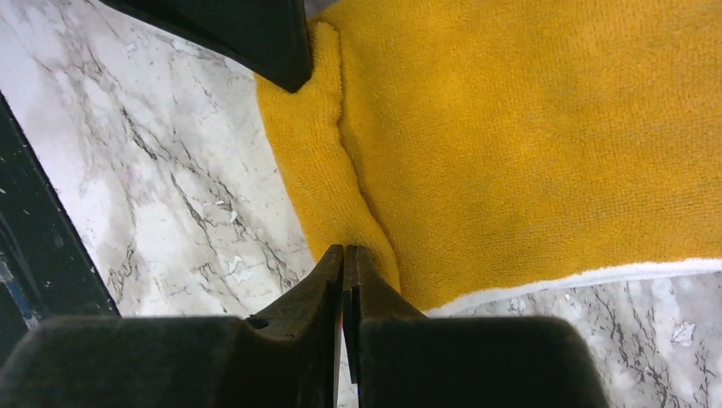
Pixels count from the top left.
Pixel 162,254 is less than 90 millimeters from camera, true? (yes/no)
no

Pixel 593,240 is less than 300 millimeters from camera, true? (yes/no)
yes

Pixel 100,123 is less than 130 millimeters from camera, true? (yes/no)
no

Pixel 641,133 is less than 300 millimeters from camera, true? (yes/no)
yes

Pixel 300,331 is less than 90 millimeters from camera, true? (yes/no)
yes

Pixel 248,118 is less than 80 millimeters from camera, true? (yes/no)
no

